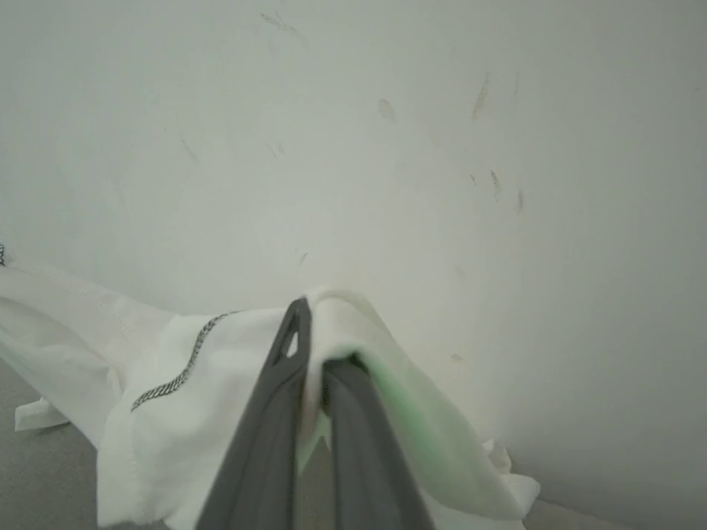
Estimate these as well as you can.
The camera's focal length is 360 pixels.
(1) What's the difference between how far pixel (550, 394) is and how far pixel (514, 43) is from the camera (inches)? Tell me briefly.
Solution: 4.3 inches more distance.
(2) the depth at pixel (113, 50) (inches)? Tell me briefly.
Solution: Pixel (113, 50) sits about 12.2 inches away.
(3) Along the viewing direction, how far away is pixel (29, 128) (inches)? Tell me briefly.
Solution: Roughly 15.7 inches from the viewpoint.
